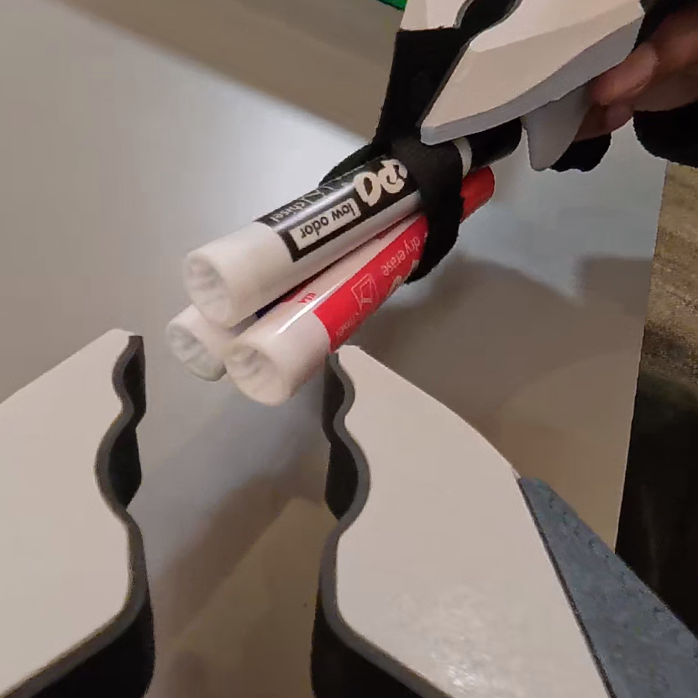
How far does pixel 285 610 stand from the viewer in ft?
0.610

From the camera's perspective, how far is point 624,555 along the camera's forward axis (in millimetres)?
318

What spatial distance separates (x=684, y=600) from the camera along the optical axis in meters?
0.309

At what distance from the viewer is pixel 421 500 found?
0.295 feet

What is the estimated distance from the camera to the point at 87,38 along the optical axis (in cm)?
32.1

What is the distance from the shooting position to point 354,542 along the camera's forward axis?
0.082m

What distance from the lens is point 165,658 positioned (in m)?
0.167
